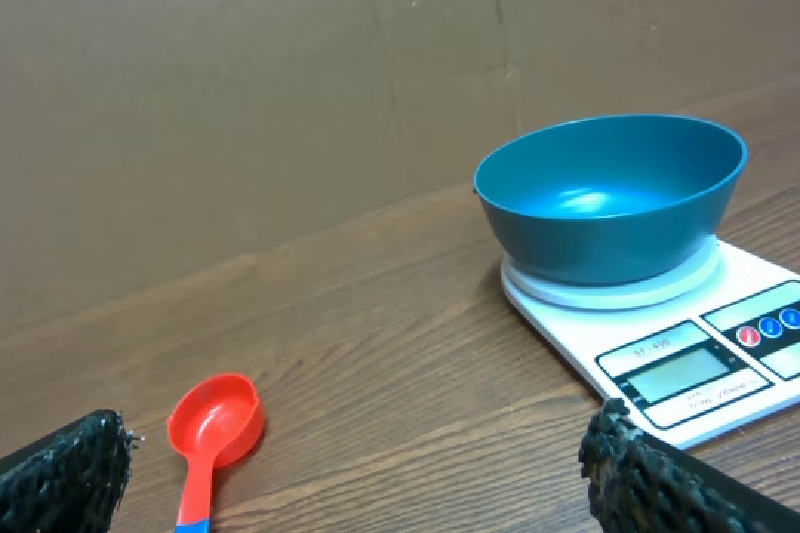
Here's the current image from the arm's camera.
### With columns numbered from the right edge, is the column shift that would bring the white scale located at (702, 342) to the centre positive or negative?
positive

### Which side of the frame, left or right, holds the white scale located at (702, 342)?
right

